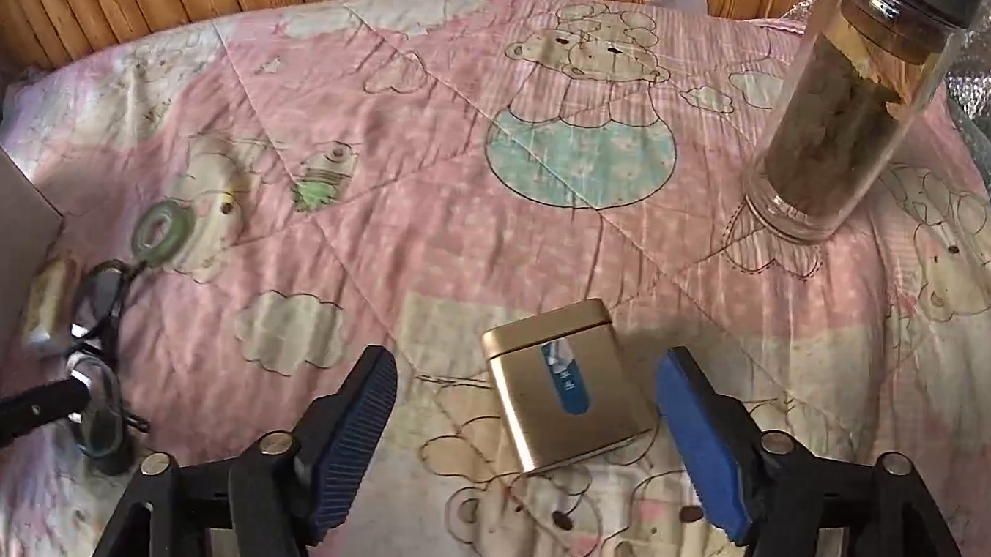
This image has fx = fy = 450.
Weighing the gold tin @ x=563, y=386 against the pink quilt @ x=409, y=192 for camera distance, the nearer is the gold tin.
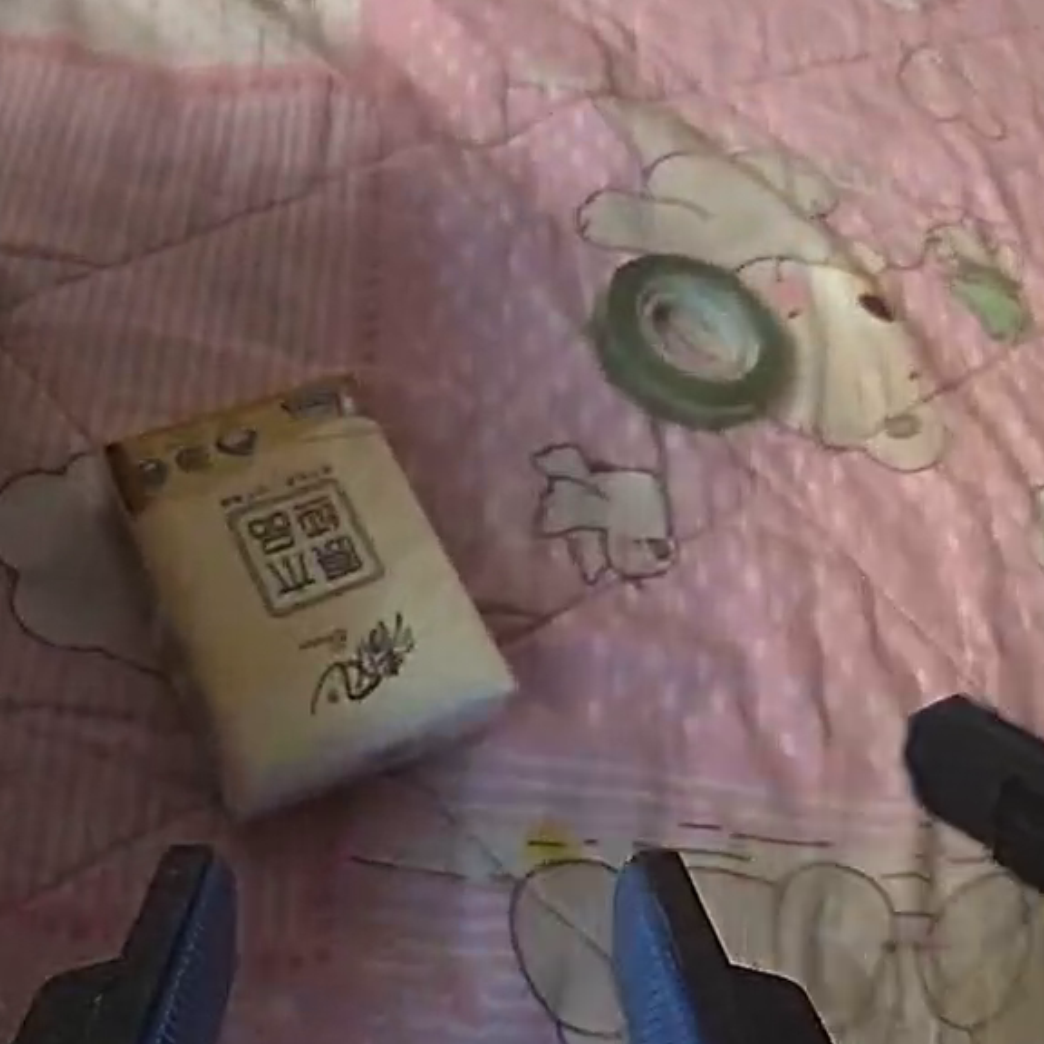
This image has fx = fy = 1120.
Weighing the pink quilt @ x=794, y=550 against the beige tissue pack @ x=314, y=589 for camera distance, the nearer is the beige tissue pack.
